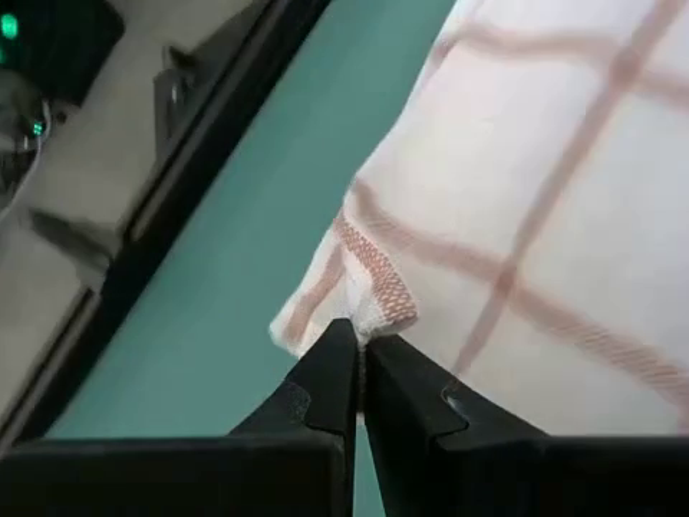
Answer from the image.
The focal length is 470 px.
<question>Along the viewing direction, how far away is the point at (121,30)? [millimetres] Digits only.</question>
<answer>2293</answer>
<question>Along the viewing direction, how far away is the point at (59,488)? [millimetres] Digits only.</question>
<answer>35</answer>
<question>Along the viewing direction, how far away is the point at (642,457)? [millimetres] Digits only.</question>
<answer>37</answer>
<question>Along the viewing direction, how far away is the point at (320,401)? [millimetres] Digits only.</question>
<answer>67</answer>
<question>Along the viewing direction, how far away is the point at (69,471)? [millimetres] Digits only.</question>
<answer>34</answer>
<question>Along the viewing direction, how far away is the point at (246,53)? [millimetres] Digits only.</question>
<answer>210</answer>
